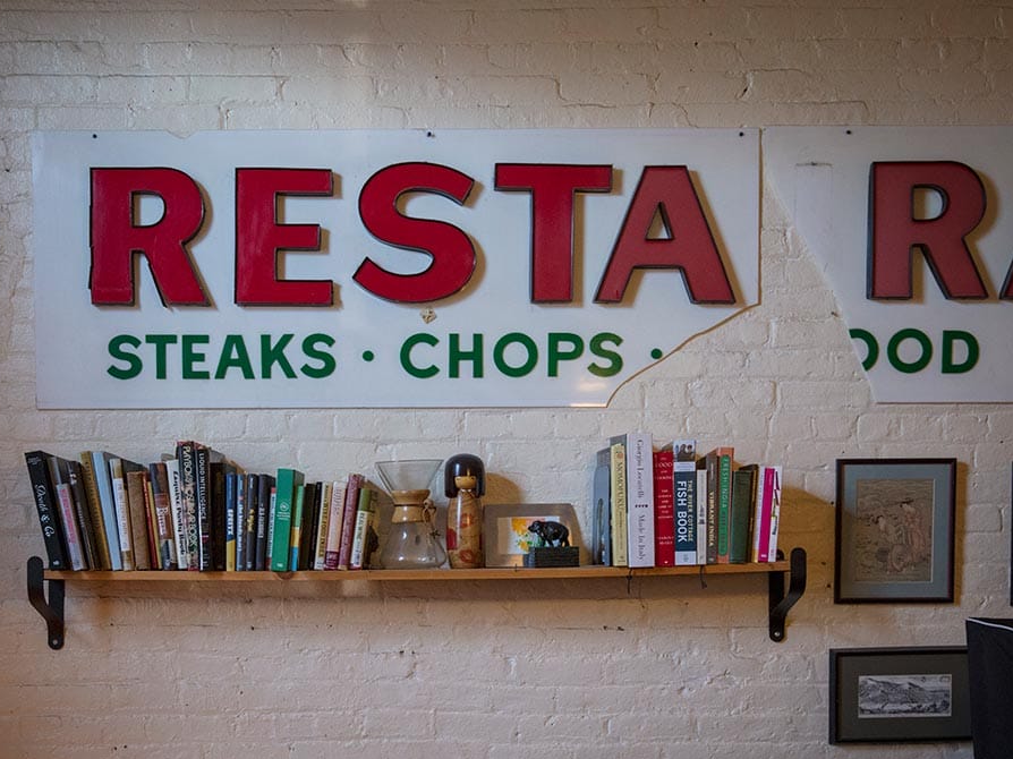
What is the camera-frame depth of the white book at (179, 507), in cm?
235.7
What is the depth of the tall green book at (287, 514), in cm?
233.6
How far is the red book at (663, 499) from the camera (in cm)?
232.6
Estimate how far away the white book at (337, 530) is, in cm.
234.6
